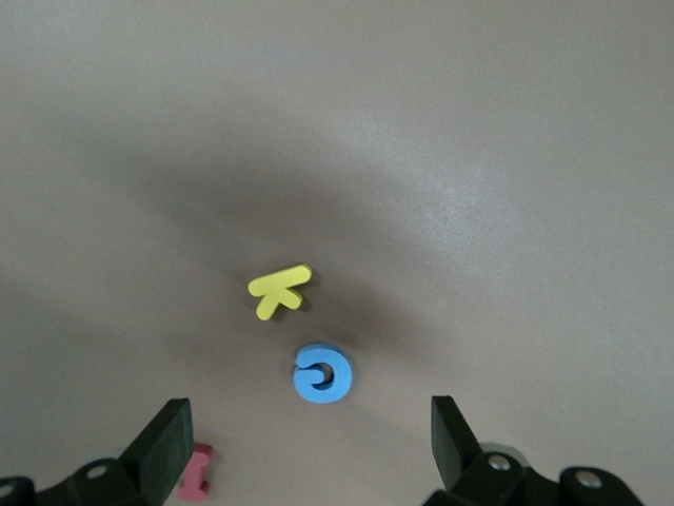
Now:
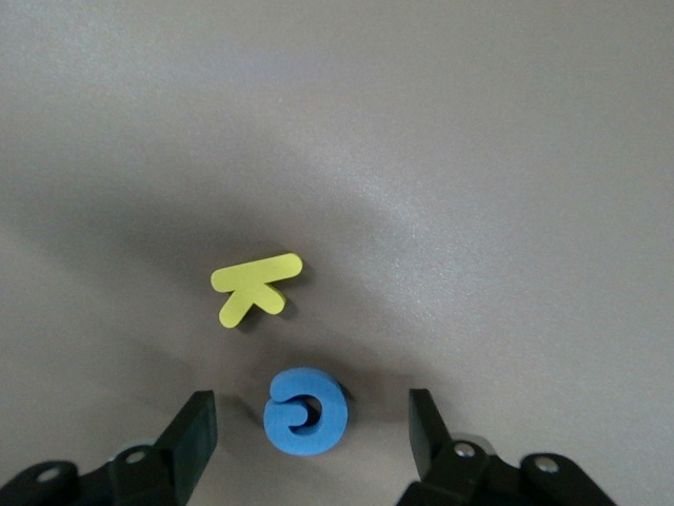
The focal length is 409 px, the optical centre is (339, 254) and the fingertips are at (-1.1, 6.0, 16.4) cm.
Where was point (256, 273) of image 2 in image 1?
[278, 281]
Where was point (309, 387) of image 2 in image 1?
[323, 357]
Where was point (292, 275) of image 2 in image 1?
[304, 281]
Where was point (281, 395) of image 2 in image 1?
[304, 363]
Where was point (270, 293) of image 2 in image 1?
[289, 294]
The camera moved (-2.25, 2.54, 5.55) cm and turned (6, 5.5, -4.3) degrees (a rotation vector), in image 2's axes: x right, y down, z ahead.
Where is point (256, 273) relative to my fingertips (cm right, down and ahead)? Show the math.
Same point in image 1: (278, 281)
Lens distortion: small
Without the rotation = (278, 281) rotated by (-6, -5.5, 4.3) degrees = (233, 319)
Disparity in y = 319 - 273 = 46 px
Pixels from centre = 319 - 254 = 65 px
Depth = (focal length · move down - pixels from centre · move ahead) / disparity = (409 · 2.54 - 65 · 5.55) / 46 = (1038.86 - 360.75) / 46 = 678.11 / 46 = 14.7 cm
Right of the camera = (x - centre x) · depth / focal length = (256 - 339) · 14.7 / 409 = -3.0 cm
Down from the camera = (y - centre y) · depth / focal length = (273 - 254) · 14.7 / 409 = 0.7 cm
Offset = (right, down, depth) - fingertips = (-3.0, 0.7, 14.7) - (-1.1, 6.0, 16.4) = (-1.9, -5.3, -1.7) cm
Between the fingers? no
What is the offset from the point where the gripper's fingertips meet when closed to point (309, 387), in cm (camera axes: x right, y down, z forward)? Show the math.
Same point in image 1: (323, 357)
Lens distortion: small
Without the rotation = (323, 357) rotated by (-6, -5.5, 4.3) degrees = (273, 402)
Disparity in x = 273 - 309 = -36 px
Pixels from centre = 273 - 339 = -66 px
Depth = (focal length · move right - pixels from centre · move ahead) / disparity = (409 · (-2.25) - (-66) · 5.55) / (-36) = (-920.25 - (-366.3)) / (-36) = -553.95 / (-36) = 15.4 cm
Right of the camera = (x - centre x) · depth / focal length = (309 - 339) · 15.4 / 409 = -1.1 cm
Down from the camera = (y - centre y) · depth / focal length = (387 - 254) · 15.4 / 409 = 5.0 cm
Offset = (right, down, depth) - fingertips = (-1.1, 5.0, 15.4) - (-1.1, 6.0, 16.4) = (0.0, -1.0, -1.0) cm
Between the fingers? maybe
